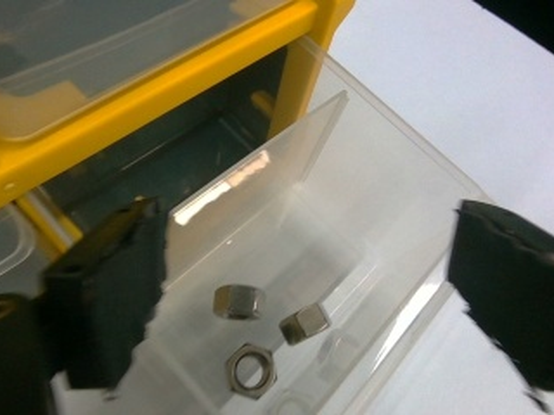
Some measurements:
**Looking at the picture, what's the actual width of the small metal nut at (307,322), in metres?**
0.012 metres

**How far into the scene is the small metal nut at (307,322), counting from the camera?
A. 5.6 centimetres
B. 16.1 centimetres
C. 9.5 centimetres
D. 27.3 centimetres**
B.

